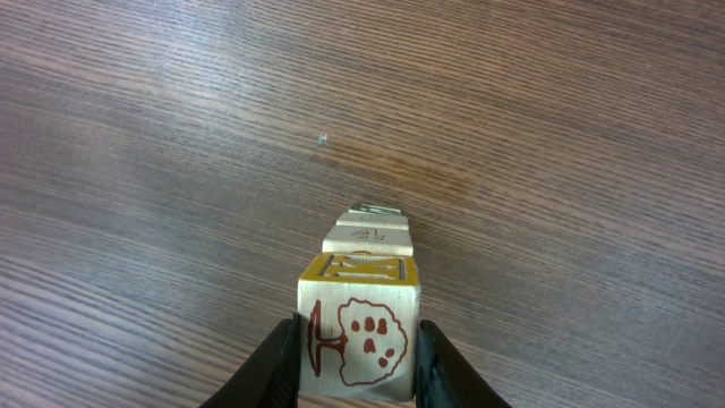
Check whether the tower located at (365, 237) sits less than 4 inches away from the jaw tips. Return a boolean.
true
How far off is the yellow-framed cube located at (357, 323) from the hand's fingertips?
Something like 0.7 centimeters.
